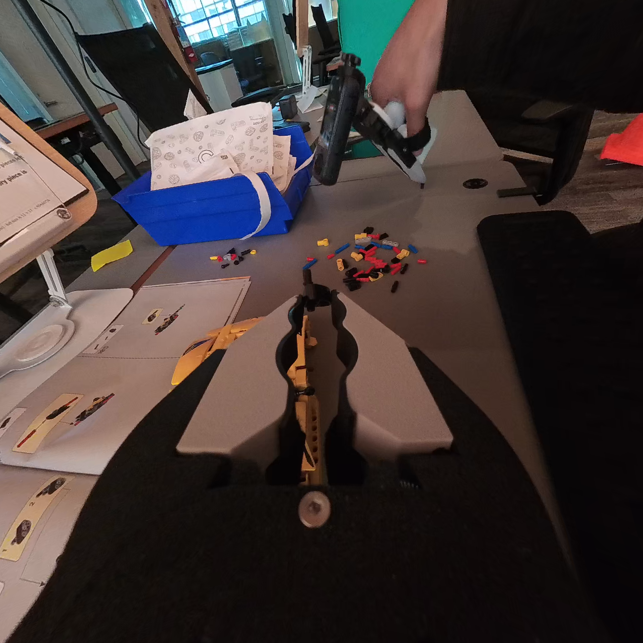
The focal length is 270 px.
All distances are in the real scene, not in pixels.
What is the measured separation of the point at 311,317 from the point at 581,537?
0.834 feet

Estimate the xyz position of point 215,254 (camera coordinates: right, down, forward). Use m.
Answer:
(-0.178, -0.112, 0.454)

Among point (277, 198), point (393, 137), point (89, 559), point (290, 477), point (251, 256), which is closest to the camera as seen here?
point (89, 559)

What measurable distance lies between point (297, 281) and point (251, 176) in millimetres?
153

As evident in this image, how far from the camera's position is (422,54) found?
0.283 meters

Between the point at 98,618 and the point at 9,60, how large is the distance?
196.80 inches

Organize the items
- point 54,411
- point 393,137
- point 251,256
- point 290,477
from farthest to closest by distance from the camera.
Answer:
point 251,256 > point 393,137 > point 54,411 > point 290,477

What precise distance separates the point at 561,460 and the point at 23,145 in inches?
23.12

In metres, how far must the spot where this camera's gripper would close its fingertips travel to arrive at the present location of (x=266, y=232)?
0.339

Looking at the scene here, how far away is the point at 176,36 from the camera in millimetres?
3076

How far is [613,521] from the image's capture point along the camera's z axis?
14.2cm

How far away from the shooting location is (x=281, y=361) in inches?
3.64

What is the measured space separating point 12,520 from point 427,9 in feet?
1.875

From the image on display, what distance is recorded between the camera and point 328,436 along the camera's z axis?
0.218 metres

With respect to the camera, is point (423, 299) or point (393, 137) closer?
point (423, 299)

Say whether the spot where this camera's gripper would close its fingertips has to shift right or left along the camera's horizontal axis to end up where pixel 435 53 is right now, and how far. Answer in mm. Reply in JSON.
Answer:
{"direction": "right", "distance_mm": 119}

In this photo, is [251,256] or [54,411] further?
[251,256]

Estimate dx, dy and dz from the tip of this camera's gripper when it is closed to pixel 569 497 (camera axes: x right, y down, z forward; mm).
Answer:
(144, 117, 4)

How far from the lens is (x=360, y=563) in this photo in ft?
0.142

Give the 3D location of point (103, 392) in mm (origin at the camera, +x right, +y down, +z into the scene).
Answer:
(-227, 74, 281)

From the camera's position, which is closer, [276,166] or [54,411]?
[54,411]

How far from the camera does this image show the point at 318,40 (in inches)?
129.05

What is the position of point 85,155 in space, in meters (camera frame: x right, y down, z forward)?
(-1.543, -1.088, 1.765)

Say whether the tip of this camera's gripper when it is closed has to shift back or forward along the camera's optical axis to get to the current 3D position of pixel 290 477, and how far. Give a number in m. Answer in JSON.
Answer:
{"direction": "forward", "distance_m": 0.028}

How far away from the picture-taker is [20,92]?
287.1 cm

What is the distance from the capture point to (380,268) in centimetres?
33.3

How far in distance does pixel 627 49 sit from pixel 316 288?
338 mm
